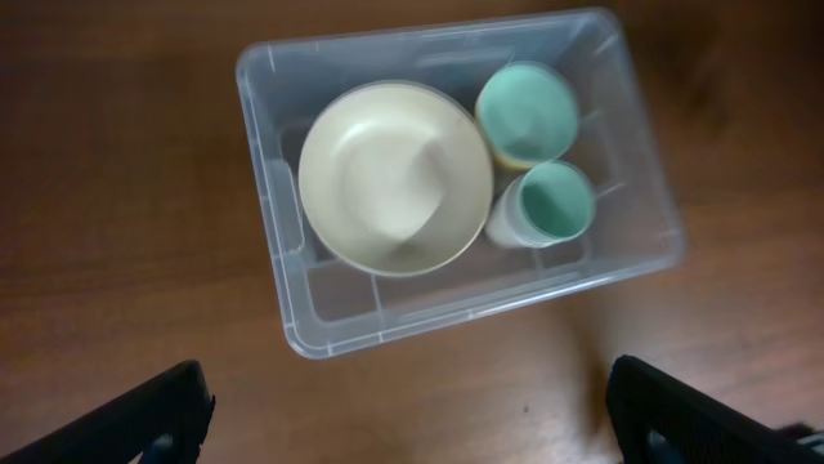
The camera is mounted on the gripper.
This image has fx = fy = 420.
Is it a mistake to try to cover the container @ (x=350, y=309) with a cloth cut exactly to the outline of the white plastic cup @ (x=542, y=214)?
Yes
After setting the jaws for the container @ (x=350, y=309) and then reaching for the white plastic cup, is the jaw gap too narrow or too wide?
Too wide
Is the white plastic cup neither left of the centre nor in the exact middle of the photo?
Yes
